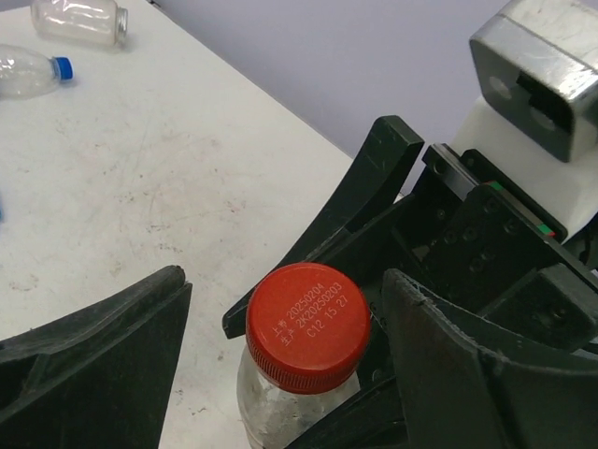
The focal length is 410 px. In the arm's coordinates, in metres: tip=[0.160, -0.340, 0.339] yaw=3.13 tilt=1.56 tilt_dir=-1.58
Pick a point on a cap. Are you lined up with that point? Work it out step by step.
Cap: pixel (307, 325)
Going straight down, the gripper lands at: (249, 321)
Gap right in the image ≈ 0.002 m
Gap up in the image ≈ -0.027 m
Image right, in the arm's axes = (cos(yaw), sin(yaw)) = (cos(3.13), sin(3.13)) = (-1.000, 0.012)
Image up, in the arm's axes = (-sin(yaw), cos(yaw)) = (-0.012, -1.000)
Move = gap right × image right + gap up × image up = 0.002 × (-1.000, 0.012) + (-0.027) × (-0.012, -1.000) = (-0.002, 0.027) m
New position = tip + move = (0.160, -0.340) + (-0.002, 0.027) = (0.158, -0.313) m
Distance to move = √((-0.002)² + 0.027²) = 0.027 m
Lined up (within 0.02 m)? 0.027 ≥ 0.02, so no
